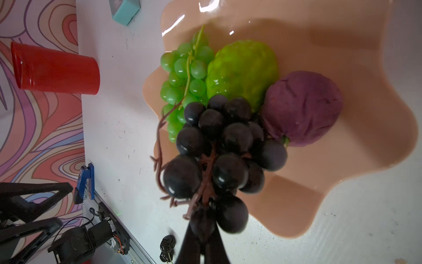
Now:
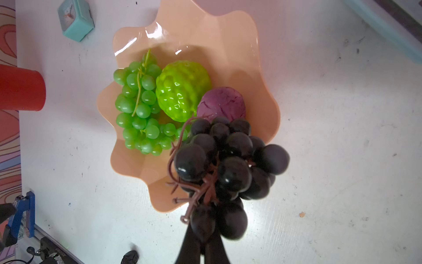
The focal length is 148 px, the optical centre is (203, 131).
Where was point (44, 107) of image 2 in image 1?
[99, 92]
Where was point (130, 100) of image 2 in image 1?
[177, 90]
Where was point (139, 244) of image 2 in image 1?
[177, 231]
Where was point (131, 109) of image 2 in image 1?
[177, 100]
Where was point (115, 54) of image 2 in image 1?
[162, 34]
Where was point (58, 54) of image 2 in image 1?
[109, 40]
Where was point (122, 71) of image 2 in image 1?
[170, 55]
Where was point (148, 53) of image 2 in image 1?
[200, 32]
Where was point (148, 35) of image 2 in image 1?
[201, 8]
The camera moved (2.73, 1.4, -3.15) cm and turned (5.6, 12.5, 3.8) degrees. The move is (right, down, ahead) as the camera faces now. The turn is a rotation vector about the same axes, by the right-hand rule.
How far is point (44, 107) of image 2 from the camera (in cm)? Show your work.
Match in image 1: (99, 92)
Lens distortion: small
With the camera's turn undone = (99, 92) rotated by (-5.6, -12.5, -3.8) degrees = (42, 110)
Disparity in y = 110 - 107 = 3 px, too small to triangulate
Depth ≈ 41.4 cm
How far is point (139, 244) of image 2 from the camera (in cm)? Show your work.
Match in image 1: (177, 231)
Lens distortion: small, but non-square pixels can throw off triangulation
Depth ≈ 31.5 cm
